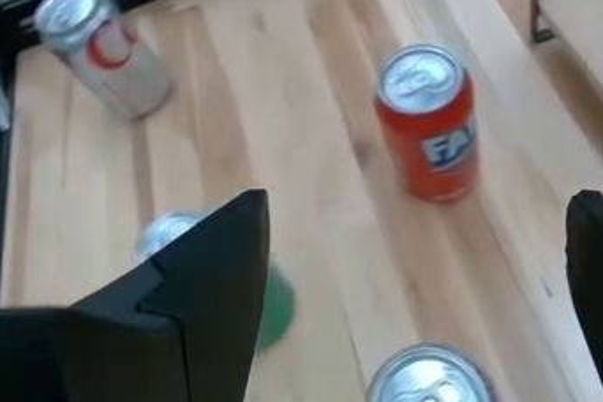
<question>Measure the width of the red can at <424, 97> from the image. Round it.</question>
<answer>6 centimeters.</answer>
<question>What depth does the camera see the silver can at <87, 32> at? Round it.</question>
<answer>46 centimeters.</answer>
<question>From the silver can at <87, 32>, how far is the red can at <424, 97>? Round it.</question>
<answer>29 centimeters.</answer>
